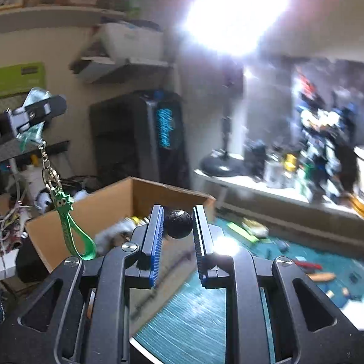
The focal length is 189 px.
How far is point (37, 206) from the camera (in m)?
0.557
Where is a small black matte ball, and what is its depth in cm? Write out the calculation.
Pixel: (178, 222)
Edge pixels: (178, 209), (178, 239)
Size in the image = 239 - 209 = 30 px
Physical size ≈ 1.9 cm
Depth = focal length × physical size / size in the image = 189 × 1.9 / 30 = 12.0 cm
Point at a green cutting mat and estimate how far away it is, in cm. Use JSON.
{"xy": [194, 318], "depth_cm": 26.1}
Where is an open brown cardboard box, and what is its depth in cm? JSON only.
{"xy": [130, 198], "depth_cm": 55.1}
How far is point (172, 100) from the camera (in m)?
0.632
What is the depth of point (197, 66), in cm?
65.6
